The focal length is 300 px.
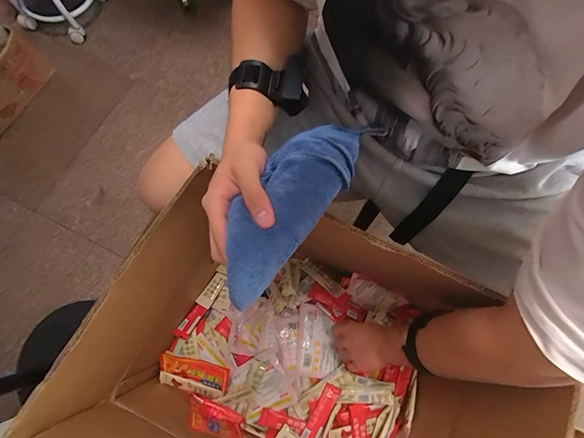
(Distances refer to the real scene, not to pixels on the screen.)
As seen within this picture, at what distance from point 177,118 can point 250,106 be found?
3.128ft

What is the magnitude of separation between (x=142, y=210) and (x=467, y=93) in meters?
1.06

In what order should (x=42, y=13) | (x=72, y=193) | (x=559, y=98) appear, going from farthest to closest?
(x=42, y=13), (x=72, y=193), (x=559, y=98)

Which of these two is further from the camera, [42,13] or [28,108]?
[42,13]

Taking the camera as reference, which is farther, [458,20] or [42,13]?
[42,13]

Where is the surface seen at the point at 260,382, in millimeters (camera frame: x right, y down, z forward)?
(-64, 337, 613)

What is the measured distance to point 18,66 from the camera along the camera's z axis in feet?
3.62

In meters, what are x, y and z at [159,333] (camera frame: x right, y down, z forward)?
(-0.258, 0.224, 0.582)

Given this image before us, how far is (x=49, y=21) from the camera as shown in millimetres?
1304

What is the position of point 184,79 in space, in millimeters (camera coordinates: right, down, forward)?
(-432, -564, 1192)

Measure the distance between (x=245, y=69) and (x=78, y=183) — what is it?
1.01m

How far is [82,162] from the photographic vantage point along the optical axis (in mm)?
1095

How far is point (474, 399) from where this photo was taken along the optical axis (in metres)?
0.45

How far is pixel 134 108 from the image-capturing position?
3.841ft

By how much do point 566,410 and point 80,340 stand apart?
0.54 metres

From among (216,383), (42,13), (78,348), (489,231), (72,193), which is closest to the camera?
(78,348)

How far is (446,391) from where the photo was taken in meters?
0.52

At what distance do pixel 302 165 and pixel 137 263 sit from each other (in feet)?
0.78

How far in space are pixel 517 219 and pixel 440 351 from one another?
0.685ft

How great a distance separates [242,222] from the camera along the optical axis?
276mm

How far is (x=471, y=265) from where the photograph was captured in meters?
0.44

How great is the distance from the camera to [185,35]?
4.111 ft

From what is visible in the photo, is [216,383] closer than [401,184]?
No
